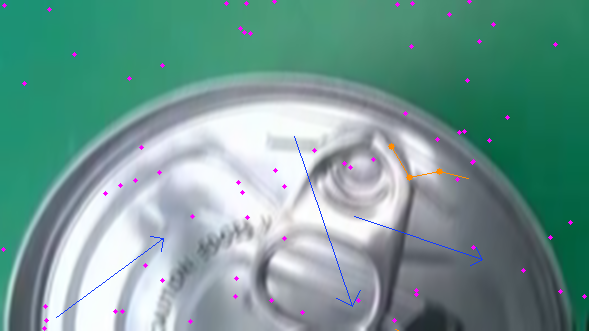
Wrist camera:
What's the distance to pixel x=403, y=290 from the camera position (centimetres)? 11.6 centimetres
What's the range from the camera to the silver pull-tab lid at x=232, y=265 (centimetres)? 12.1 centimetres
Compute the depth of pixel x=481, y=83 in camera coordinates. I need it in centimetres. 12.9 centimetres
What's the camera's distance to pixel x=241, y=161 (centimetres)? 12.1 centimetres
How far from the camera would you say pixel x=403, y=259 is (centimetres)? 11.6 centimetres
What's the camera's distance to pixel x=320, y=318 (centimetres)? 11.8 centimetres
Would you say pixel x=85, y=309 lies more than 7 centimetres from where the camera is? yes
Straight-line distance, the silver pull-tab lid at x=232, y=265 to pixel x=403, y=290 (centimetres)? 2.8 centimetres
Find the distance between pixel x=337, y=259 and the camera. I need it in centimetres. 11.7 centimetres
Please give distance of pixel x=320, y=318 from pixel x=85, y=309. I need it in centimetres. 3.9 centimetres
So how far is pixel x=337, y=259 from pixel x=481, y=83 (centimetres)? 4.2 centimetres
